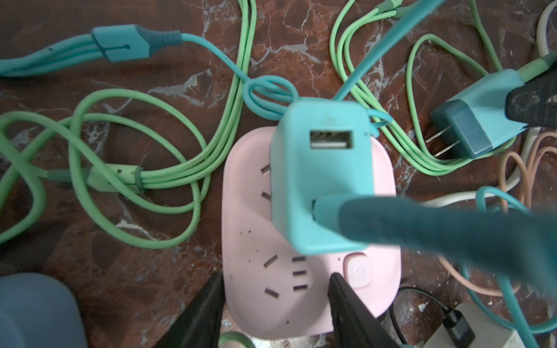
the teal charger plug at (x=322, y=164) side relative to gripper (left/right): right
